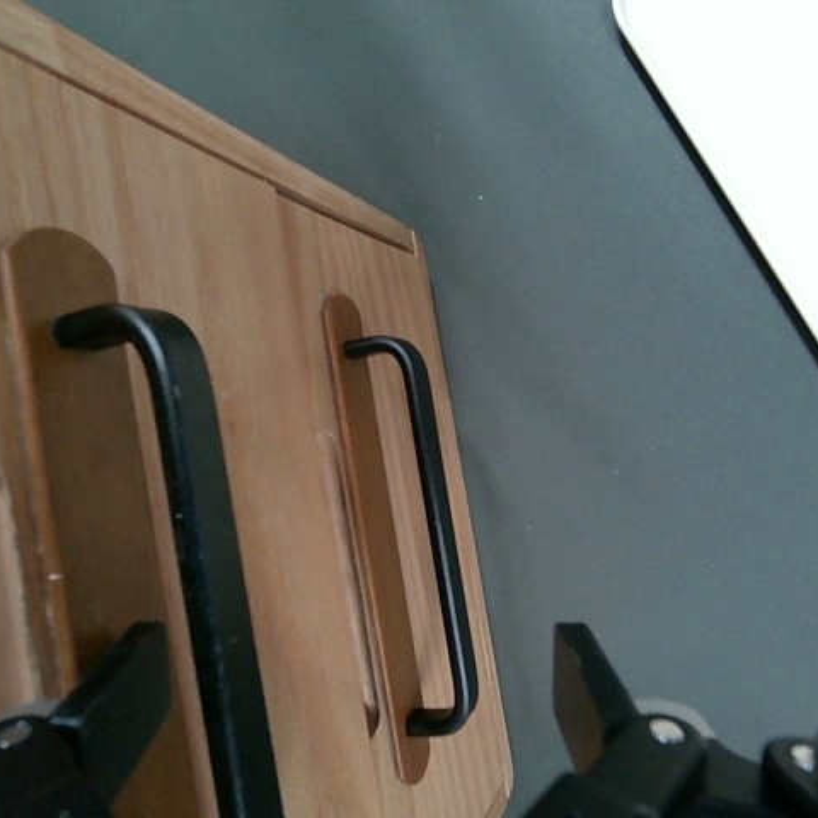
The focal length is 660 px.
> Does the end effector need a leftward or rightward shift to align with the handle at <426, 723>?
right
> In the wrist camera image, does the gripper need to move up or down to point straight at the handle at <426, 723>?
down
> if the hand moves 40 mm straight ahead, does it still fall short of the handle at <426, 723>
Write 1 for yes and 0 for no.
1
